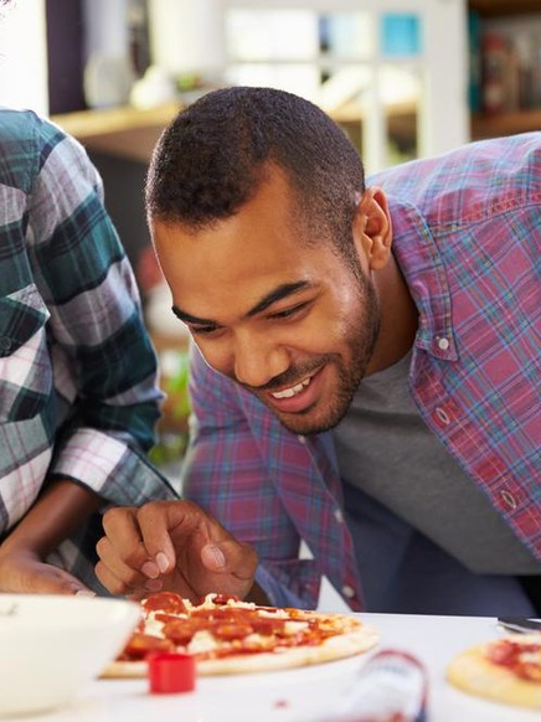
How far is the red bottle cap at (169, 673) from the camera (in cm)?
82.2
